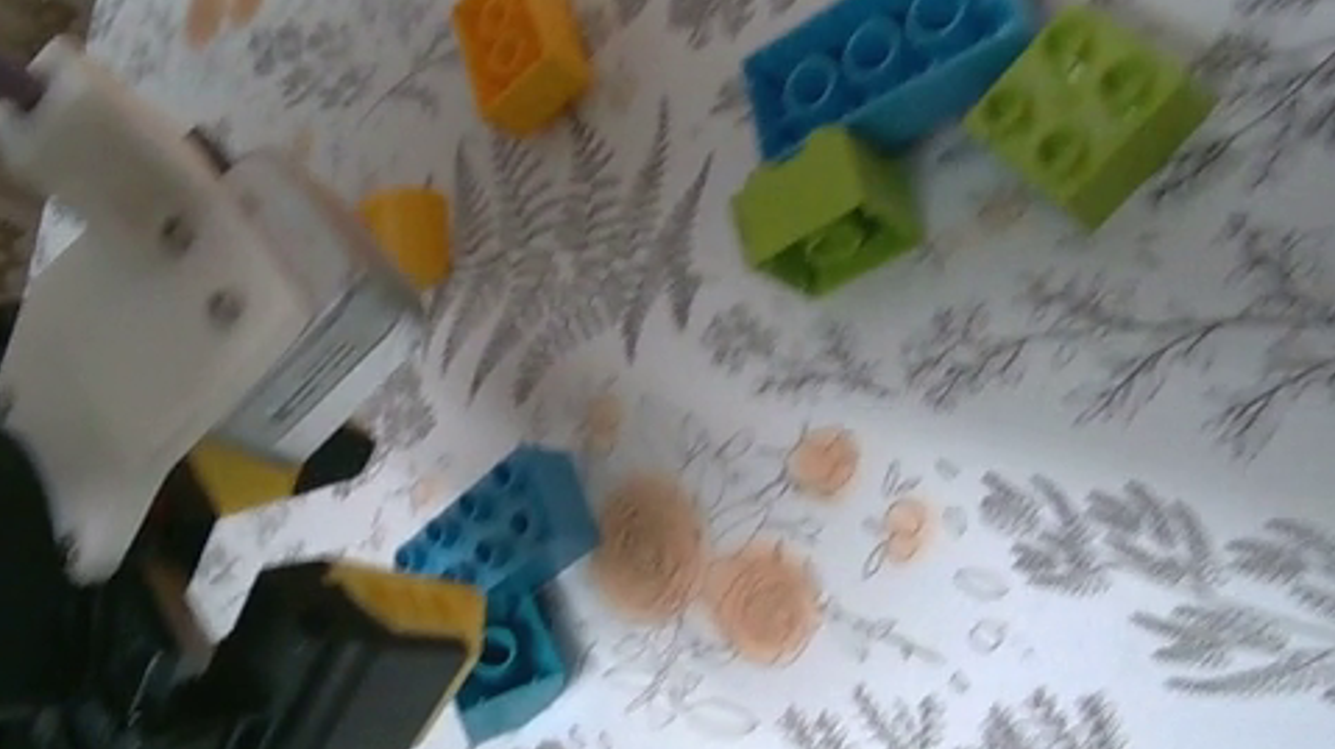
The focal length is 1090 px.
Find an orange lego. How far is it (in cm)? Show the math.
Position in the image: (522, 48)
Endpoints: (464, 60), (572, 22)
Apparent size = sqrt((572 - 464)^2 + (60 - 22)^2) = 114 px
Real size: about 3.7 cm
Distance from the camera = focal length * real size / apparent size = 1090 * 3.7 / 114 = 35.4 cm
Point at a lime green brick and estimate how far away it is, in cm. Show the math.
Position in the image: (1093, 107)
Endpoints: (1025, 54), (1154, 168)
Apparent size = sqrt((1154 - 1025)^2 + (168 - 54)^2) = 172 px
Real size: about 3.5 cm
Distance from the camera = focal length * real size / apparent size = 1090 * 3.5 / 172 = 22.2 cm
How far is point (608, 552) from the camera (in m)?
0.310
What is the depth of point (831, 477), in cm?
26.5
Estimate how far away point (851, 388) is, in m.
0.264
